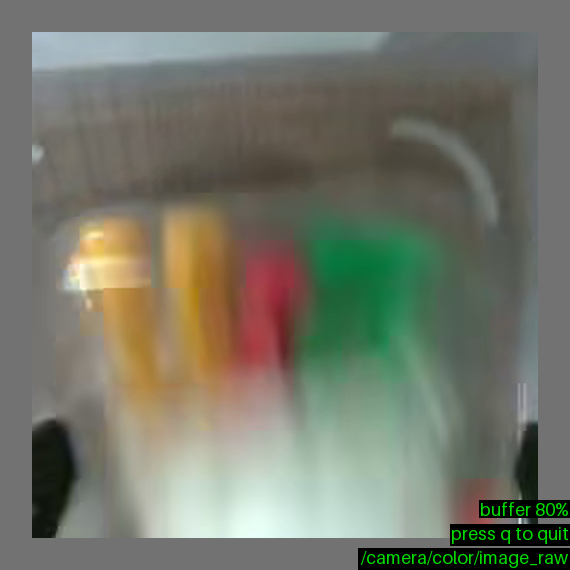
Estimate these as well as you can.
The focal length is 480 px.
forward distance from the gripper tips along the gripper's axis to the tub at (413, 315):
2.0 in
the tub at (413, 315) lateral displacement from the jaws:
Right by 1.4 in
